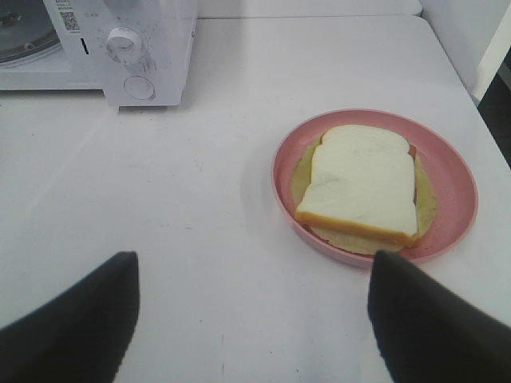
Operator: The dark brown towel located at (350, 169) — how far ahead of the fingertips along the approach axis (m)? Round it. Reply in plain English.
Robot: I can't answer that: there isn't a dark brown towel in the photo.
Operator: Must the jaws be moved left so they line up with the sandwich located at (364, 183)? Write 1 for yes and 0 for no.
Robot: 0
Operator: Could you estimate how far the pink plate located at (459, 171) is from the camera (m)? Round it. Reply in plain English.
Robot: The pink plate located at (459, 171) appears at a camera distance of 0.43 m.
